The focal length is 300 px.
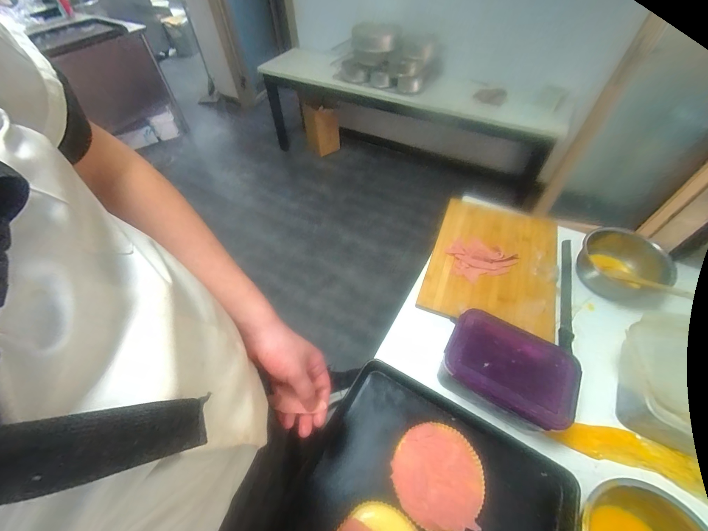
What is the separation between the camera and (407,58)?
1437 mm

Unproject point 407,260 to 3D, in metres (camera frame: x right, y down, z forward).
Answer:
(0.335, -0.030, 1.863)

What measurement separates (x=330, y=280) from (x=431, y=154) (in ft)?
4.845

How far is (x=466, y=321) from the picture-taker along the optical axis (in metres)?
0.571

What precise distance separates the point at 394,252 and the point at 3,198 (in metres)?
1.822

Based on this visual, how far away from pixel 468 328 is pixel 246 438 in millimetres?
432

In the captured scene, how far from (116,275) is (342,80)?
1930mm

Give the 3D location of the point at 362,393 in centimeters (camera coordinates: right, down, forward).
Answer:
(1.8, 25.5, 59.3)

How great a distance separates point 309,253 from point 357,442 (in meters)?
1.528

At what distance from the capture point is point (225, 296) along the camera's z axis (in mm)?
369

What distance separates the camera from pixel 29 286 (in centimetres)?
16.0

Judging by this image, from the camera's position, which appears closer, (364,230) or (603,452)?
(603,452)

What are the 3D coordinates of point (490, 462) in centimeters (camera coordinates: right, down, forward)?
(24.3, 35.3, 53.2)

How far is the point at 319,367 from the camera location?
427 millimetres

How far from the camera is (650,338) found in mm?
547

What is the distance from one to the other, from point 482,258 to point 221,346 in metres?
0.669

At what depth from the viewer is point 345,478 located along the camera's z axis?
51.0 centimetres

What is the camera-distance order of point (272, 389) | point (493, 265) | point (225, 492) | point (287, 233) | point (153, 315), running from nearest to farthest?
point (153, 315), point (225, 492), point (272, 389), point (493, 265), point (287, 233)

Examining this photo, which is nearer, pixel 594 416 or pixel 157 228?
pixel 157 228

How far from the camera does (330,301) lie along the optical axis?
174.4 centimetres

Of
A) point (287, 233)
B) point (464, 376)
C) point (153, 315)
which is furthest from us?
point (287, 233)

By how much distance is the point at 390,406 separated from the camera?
577 mm

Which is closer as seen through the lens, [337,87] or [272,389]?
[272,389]
